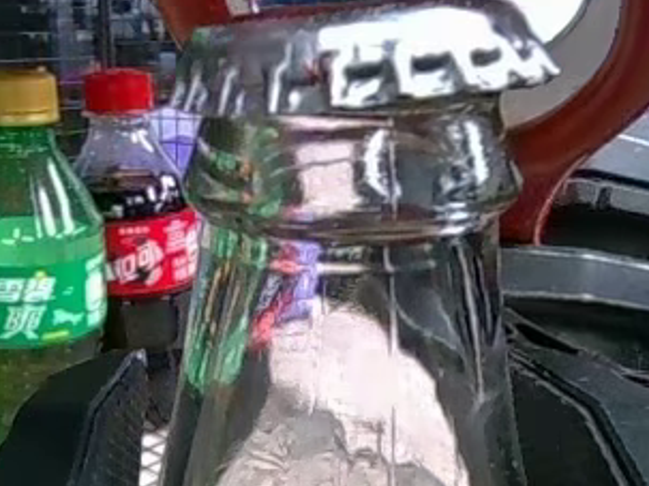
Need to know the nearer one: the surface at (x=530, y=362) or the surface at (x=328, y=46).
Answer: the surface at (x=328, y=46)
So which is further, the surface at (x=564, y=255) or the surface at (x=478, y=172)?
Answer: the surface at (x=564, y=255)
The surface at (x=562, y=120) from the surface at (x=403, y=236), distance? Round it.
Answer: 0.02 metres
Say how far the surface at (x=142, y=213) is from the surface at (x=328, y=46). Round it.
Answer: 0.30 metres
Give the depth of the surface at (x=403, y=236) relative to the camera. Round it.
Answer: 0.07 metres
